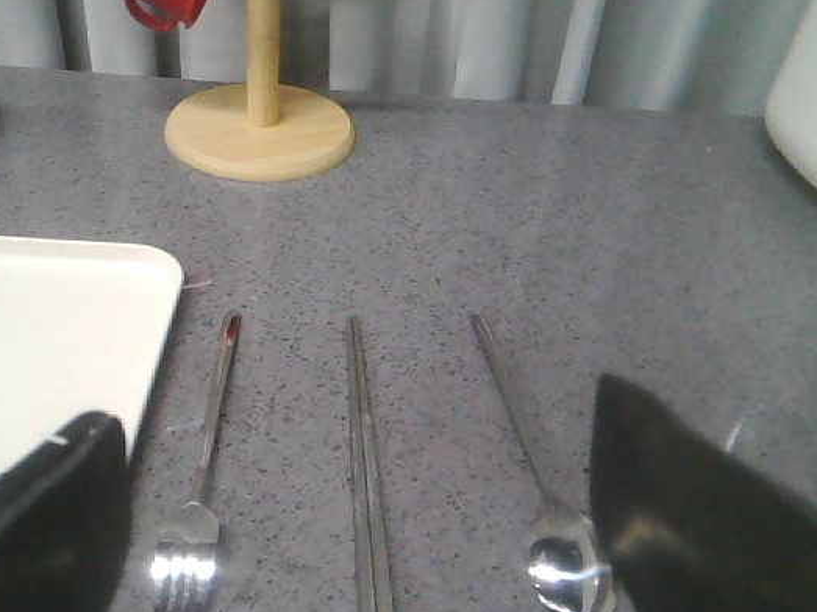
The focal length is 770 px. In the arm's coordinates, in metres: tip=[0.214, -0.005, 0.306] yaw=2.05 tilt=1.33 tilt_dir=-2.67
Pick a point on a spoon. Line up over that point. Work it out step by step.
Spoon: at (567, 565)
Spot straight below the gripper: below the picture
Error right in the picture ≈ 0.089 m
Error up in the picture ≈ 0.116 m
Picture right, in the arm's axes = (cos(yaw), sin(yaw)) = (cos(2.05), sin(2.05)) = (-0.461, 0.887)
Picture up, in the arm's axes = (-sin(yaw), cos(yaw)) = (-0.887, -0.461)
Move = error right × picture right + error up × picture up = 0.089 × (-0.461, 0.887) + 0.116 × (-0.887, -0.461) = (-0.144, 0.025) m
Target = tip + move = (0.214, -0.005) + (-0.144, 0.025) = (0.070, 0.020) m
Length of the move = √((-0.144)² + 0.025²) = 0.146 m
Already lined up (within 0.02 m)? 0.146 ≥ 0.02, so no
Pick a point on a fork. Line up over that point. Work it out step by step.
Fork: at (183, 569)
Spot straight below the gripper: below the picture
Error right in the picture ≈ -0.069 m
Error up in the picture ≈ 0.106 m
Picture right, in the arm's axes = (cos(yaw), sin(yaw)) = (cos(2.05), sin(2.05)) = (-0.461, 0.887)
Picture up, in the arm's axes = (-sin(yaw), cos(yaw)) = (-0.887, -0.461)
Move = error right × picture right + error up × picture up = -0.069 × (-0.461, 0.887) + 0.106 × (-0.887, -0.461) = (-0.062, -0.110) m
Target = tip + move = (0.214, -0.005) + (-0.062, -0.110) = (0.152, -0.115) m
Length of the move = √((-0.062)² + (-0.110)²) = 0.126 m
Already lined up (within 0.02 m)? 0.126 ≥ 0.02, so no
